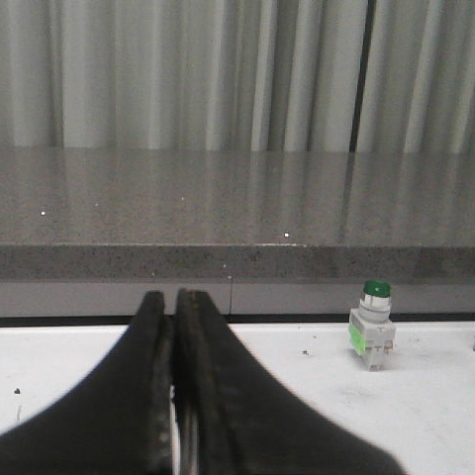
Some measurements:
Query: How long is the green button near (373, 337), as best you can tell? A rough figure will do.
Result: 9 cm.
